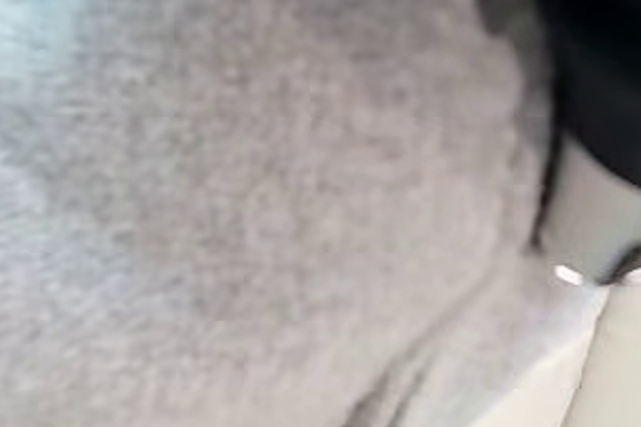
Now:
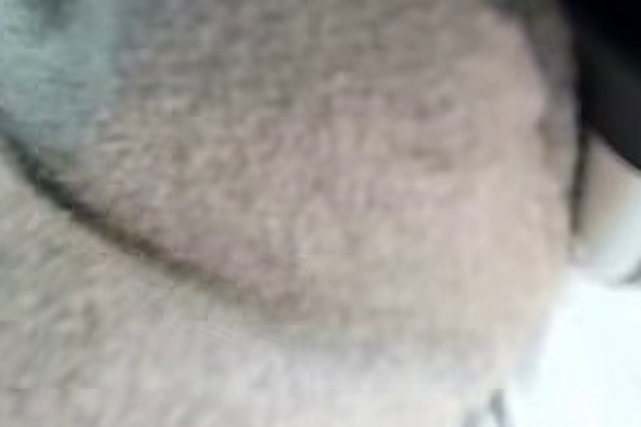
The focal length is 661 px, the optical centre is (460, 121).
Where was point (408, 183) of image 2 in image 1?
moved
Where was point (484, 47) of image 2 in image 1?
moved
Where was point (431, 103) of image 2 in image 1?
moved
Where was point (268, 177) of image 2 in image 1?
moved
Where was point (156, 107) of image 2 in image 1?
moved
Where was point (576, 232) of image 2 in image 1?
moved
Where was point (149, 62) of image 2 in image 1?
moved
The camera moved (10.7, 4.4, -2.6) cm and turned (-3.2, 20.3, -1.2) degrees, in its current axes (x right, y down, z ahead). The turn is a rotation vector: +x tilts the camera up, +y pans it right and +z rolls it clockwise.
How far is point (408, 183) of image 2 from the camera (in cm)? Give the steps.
Same point in image 1: it moved, so can't triangulate
Estimated depth ≈ 7.8 cm
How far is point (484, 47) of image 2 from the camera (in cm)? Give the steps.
Same point in image 1: it moved, so can't triangulate
Estimated depth ≈ 7.8 cm
